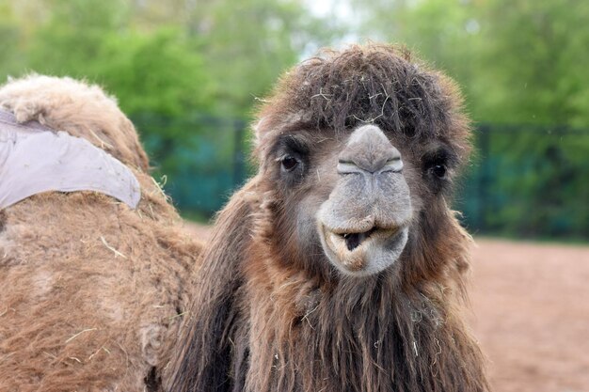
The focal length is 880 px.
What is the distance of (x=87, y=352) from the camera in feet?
10.7

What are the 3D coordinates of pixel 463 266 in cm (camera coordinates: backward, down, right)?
(-342, 27, 66)

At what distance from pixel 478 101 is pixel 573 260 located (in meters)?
13.3

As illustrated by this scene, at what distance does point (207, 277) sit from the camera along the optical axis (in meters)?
3.41

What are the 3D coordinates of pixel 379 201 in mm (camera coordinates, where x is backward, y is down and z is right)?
(-2717, 17, 263)

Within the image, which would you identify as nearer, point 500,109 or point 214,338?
point 214,338

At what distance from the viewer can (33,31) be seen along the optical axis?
1234 inches

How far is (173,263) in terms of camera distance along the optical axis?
369cm

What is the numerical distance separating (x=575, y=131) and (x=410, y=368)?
22.8m

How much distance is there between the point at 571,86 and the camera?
2831 cm

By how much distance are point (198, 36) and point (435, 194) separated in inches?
1547

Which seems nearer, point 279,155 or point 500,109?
point 279,155

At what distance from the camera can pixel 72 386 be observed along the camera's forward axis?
3158mm

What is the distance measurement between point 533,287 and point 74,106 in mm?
11677

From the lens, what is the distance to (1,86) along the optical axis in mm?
4410

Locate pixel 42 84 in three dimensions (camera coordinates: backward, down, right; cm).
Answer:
(-420, -53, -120)

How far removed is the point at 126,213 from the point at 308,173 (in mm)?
1000

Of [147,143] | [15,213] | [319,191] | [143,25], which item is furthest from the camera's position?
[143,25]

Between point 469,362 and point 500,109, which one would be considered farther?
point 500,109

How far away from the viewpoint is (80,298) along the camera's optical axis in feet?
11.1

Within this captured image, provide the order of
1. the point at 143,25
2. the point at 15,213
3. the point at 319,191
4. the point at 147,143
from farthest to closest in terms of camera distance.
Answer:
the point at 143,25, the point at 147,143, the point at 15,213, the point at 319,191

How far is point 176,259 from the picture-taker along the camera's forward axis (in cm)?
373

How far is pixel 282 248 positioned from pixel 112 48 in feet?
83.1
